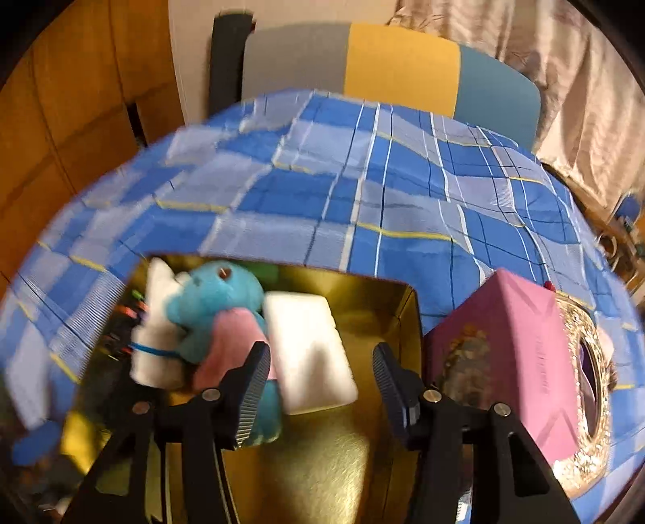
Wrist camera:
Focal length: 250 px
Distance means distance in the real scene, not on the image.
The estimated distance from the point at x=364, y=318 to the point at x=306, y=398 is ten centimetres.
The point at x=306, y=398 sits fifteen centimetres from the camera.
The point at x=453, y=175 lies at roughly forty-six centimetres from the camera.
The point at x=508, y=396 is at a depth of seven centimetres.
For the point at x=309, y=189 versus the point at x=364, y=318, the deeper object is the point at x=309, y=189.
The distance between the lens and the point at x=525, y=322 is eight centimetres.
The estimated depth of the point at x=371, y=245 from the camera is twenty-nine centimetres.
